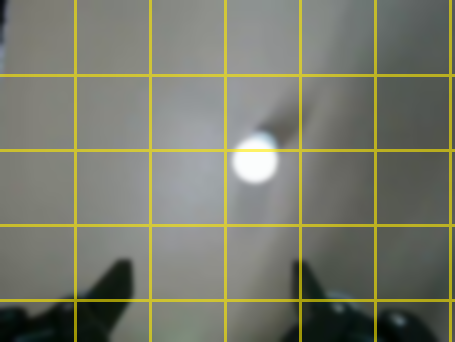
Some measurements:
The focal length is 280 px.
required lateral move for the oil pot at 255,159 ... Right.
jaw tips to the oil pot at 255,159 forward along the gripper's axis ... 220 millimetres.
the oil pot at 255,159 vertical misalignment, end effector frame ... Up by 44 millimetres.
